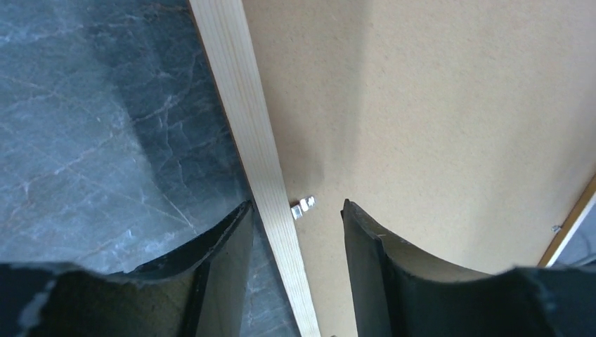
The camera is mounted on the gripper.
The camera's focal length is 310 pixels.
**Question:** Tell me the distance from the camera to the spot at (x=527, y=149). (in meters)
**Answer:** About 0.232 meters.

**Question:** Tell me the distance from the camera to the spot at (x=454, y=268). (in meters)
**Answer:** About 0.070 meters.

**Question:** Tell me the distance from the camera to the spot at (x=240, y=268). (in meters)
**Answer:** About 0.112 meters.

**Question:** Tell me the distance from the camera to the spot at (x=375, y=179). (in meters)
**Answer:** About 0.185 meters.

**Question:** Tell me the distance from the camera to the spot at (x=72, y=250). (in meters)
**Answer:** About 0.139 meters.

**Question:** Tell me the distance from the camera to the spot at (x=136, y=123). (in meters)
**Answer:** About 0.119 meters.

